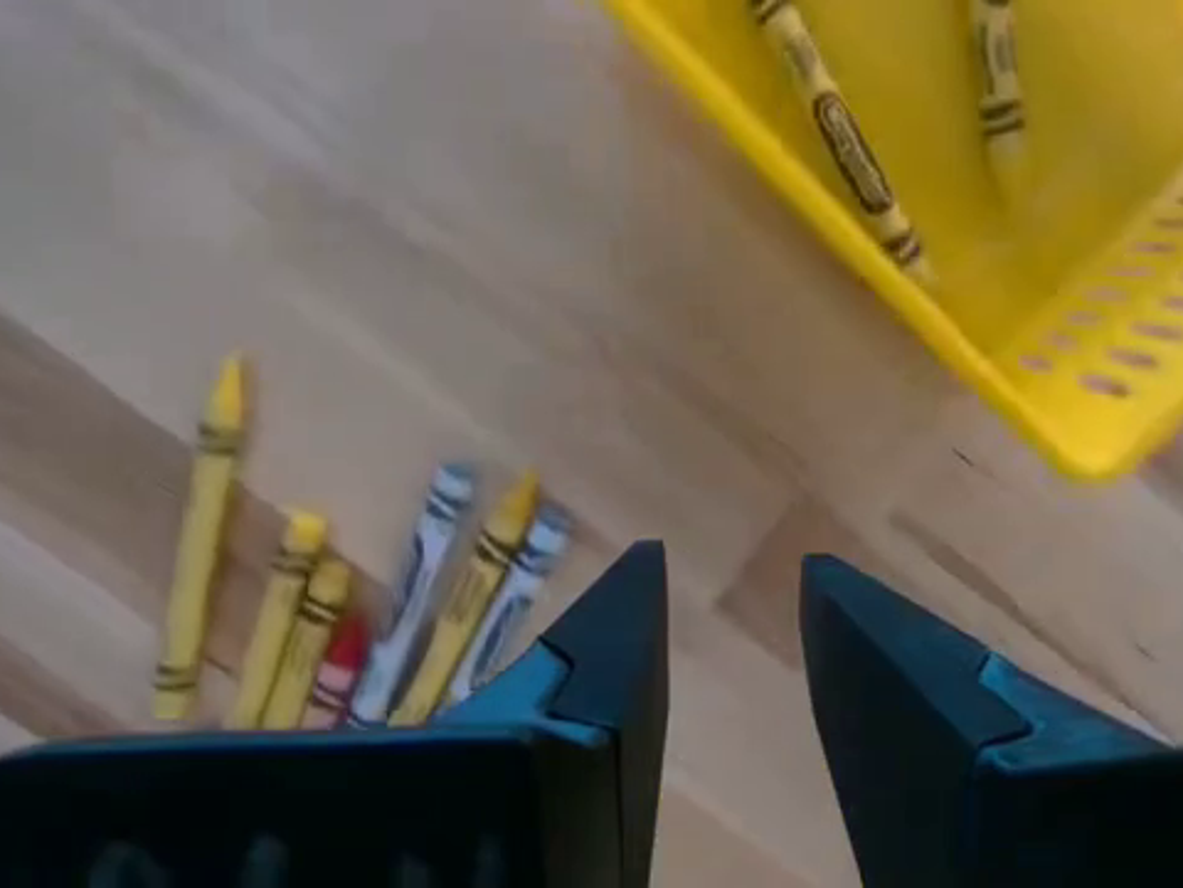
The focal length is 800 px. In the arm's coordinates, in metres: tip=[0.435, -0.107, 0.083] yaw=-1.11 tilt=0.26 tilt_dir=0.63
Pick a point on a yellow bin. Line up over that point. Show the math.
Yellow bin: at (1157, 225)
Spot straight below the gripper: (735, 483)
Error right in the picture: about 0.095 m
Error up in the picture: about 0.060 m
Picture right, in the arm's axes = (cos(yaw), sin(yaw)) = (cos(-1.11), sin(-1.11)) = (0.445, -0.896)
Picture up, in the arm's axes = (-sin(yaw), cos(yaw)) = (0.896, 0.445)
Move = error right * picture right + error up * picture up = 0.095 * (0.445, -0.896) + 0.060 * (0.896, 0.445) = (0.096, -0.058) m
New position = tip + move = (0.435, -0.107) + (0.096, -0.058) = (0.531, -0.165) m
Length of the move = sqrt(0.096^2 + (-0.058)^2) = 0.112 m
Lined up before the move (within 0.02 m)? 0.112 >= 0.02, so no
